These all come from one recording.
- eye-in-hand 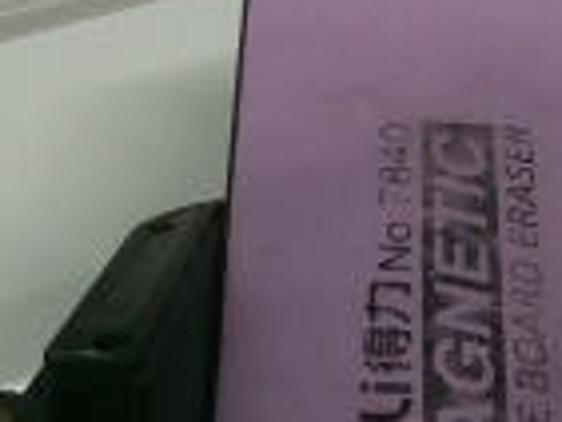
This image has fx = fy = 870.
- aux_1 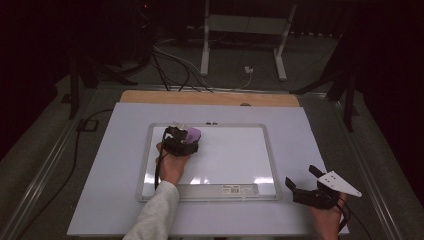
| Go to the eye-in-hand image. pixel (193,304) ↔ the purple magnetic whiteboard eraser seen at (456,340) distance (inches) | 1 |
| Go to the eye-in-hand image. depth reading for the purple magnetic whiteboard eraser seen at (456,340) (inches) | 3 |
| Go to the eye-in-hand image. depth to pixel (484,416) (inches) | 3 |
